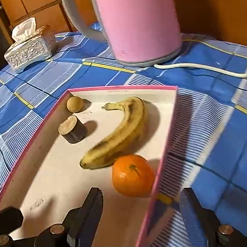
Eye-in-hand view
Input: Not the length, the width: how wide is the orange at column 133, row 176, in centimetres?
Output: 4.1 centimetres
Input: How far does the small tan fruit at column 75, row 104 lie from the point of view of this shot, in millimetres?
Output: 286 millimetres
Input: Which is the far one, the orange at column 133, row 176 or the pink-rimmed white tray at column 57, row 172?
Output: The pink-rimmed white tray
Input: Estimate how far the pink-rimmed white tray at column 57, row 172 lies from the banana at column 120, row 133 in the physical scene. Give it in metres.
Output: 0.099 metres
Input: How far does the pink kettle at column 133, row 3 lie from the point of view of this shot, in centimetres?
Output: 24.9 centimetres
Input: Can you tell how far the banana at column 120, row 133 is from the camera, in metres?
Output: 0.211 metres
